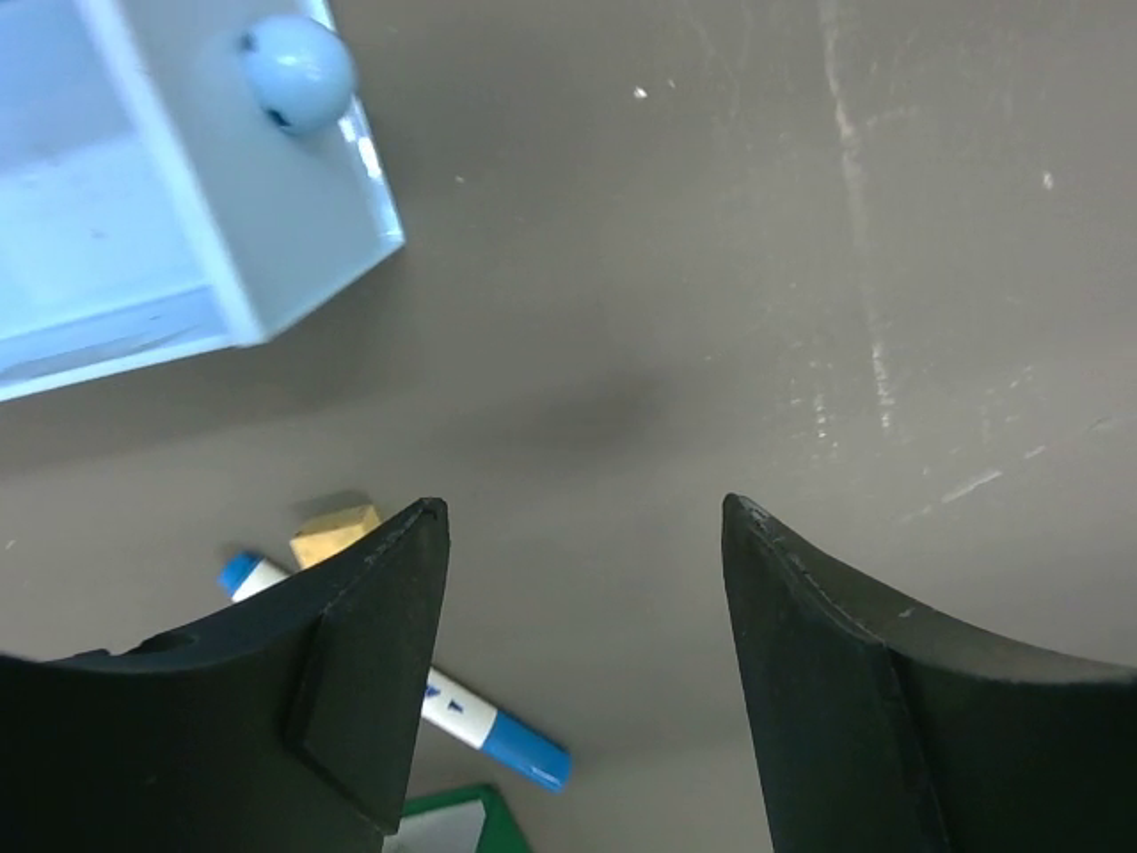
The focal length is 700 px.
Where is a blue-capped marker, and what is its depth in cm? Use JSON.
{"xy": [459, 711], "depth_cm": 21.0}
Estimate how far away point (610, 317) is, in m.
0.17
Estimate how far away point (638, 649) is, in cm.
20.8
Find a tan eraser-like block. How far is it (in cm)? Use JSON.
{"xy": [333, 532], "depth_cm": 18.8}
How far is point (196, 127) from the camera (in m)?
0.10
